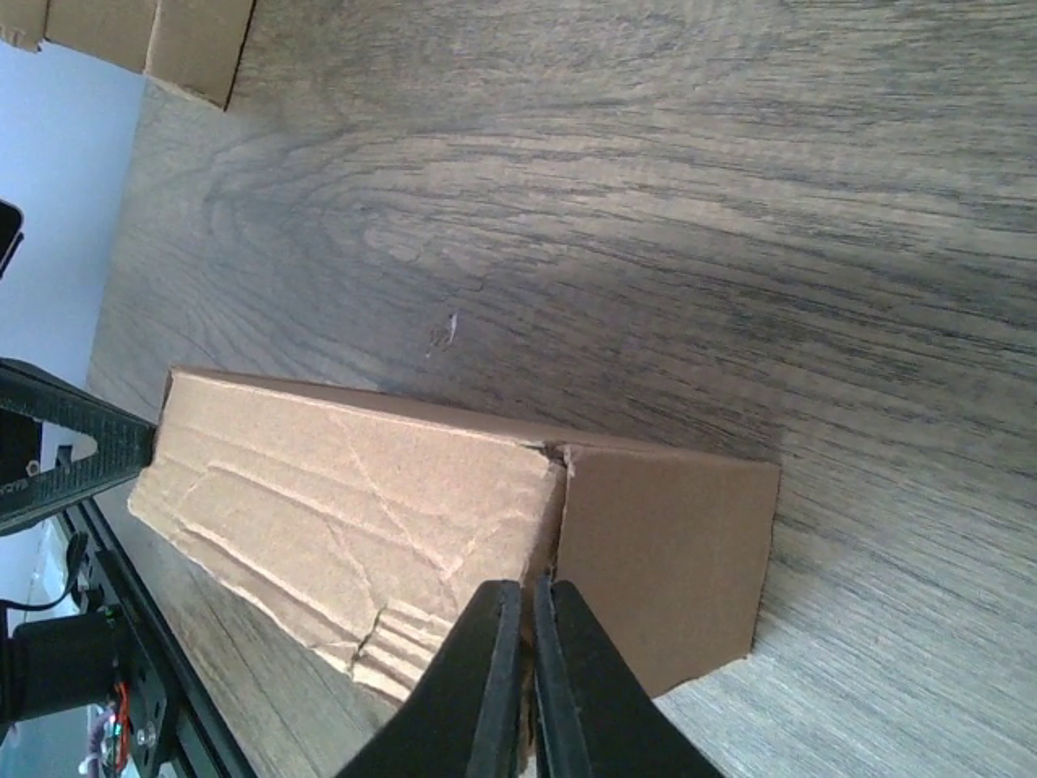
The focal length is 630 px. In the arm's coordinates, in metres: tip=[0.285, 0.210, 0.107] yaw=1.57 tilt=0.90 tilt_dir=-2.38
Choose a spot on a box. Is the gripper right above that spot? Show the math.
Box: pixel (354, 511)
Where the gripper would land: (649, 590)
Offset right in the picture ≈ -0.047 m
Offset up in the picture ≈ 0.015 m
Picture right, in the arm's axes = (cos(yaw), sin(yaw)) = (cos(1.57), sin(1.57)) = (0.001, 1.000)
Picture up, in the arm's axes = (-sin(yaw), cos(yaw)) = (-1.000, 0.001)
Move = offset right × picture right + offset up × picture up = -0.047 × (0.001, 1.000) + 0.015 × (-1.000, 0.001) = (-0.015, -0.047) m
Goal = tip + move = (0.285, 0.210) + (-0.015, -0.047) = (0.270, 0.163) m
Length of the move = √((-0.015)² + (-0.047)²) = 0.049 m
Lined up (within 0.02 m)? 0.049 ≥ 0.02, so no
